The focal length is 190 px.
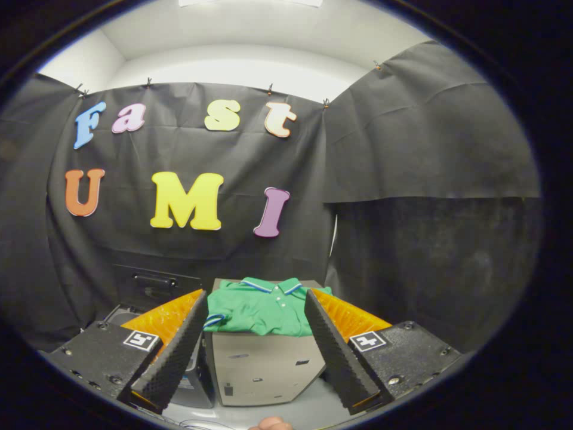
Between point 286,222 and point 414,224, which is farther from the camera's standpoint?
point 286,222

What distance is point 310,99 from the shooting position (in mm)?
1076

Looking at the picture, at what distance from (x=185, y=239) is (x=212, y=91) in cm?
99.0

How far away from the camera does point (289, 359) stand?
0.38 m

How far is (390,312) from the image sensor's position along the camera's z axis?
0.65 metres

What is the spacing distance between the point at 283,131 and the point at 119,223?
1.07 m

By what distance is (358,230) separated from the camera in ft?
3.06

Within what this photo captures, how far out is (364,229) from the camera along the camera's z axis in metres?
0.89

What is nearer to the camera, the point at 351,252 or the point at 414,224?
the point at 414,224

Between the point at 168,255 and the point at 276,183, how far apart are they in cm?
70.9

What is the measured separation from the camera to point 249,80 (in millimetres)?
918

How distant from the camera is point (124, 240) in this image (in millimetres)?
718

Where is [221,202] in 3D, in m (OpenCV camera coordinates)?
(-0.318, -0.070, 0.902)

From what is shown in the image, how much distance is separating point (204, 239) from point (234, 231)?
16.0 cm

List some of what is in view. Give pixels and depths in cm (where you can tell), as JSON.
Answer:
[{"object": "grey boxy cabinet", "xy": [264, 370]}, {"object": "folded green polo shirt", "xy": [261, 307], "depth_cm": 43.6}]

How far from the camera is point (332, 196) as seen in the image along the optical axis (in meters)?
1.06

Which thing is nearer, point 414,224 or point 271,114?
point 414,224

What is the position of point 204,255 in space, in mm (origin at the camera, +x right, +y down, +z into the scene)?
(-405, 233, 880)
